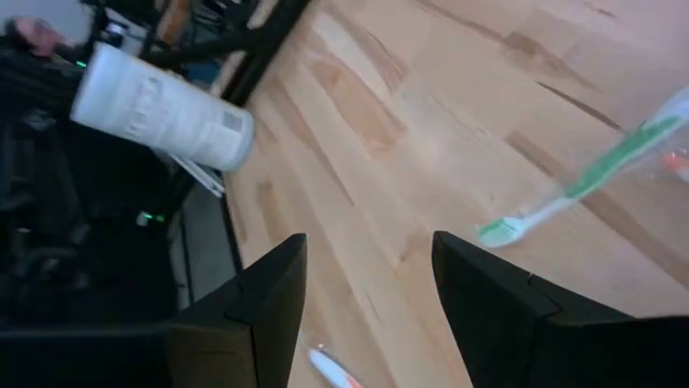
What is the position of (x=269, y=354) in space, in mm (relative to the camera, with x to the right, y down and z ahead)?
(-15, 33, 70)

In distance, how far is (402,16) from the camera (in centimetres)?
36.8

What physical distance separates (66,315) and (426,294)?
53.1cm

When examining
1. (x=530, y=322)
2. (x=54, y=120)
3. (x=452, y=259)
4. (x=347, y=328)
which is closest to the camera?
(x=530, y=322)

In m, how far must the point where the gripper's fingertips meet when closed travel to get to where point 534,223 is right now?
0.159

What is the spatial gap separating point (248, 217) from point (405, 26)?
30.9cm

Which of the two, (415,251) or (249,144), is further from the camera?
(249,144)

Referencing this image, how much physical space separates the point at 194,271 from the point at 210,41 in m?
2.205

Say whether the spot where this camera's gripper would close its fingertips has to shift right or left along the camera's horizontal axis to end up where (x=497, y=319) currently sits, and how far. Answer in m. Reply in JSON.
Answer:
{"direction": "right", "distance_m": 0.023}

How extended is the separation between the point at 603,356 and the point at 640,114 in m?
0.210

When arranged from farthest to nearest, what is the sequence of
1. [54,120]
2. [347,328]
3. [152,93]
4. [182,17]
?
1. [182,17]
2. [54,120]
3. [152,93]
4. [347,328]

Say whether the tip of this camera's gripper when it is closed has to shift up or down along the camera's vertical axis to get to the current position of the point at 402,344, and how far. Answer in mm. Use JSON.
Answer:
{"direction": "down", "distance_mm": 97}

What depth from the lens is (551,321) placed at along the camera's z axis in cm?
5.9

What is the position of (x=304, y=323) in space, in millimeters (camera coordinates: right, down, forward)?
(-38, 131, 346)

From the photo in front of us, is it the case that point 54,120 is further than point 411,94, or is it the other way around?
point 54,120

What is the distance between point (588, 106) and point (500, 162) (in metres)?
0.062

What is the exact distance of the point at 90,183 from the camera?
66.5 centimetres

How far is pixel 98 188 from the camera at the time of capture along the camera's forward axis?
0.668 m

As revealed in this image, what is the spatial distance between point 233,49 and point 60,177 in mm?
415

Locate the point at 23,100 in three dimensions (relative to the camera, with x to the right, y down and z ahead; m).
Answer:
(-0.624, -0.177, 0.678)

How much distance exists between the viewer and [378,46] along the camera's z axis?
15.08 inches

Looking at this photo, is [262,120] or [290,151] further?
[262,120]

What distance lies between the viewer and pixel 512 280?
75mm

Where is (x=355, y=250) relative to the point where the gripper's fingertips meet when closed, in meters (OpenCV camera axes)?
(0.002, 0.036, 0.215)

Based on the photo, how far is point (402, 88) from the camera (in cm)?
33.9

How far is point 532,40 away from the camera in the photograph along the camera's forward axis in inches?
10.08

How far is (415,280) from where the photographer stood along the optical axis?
272mm
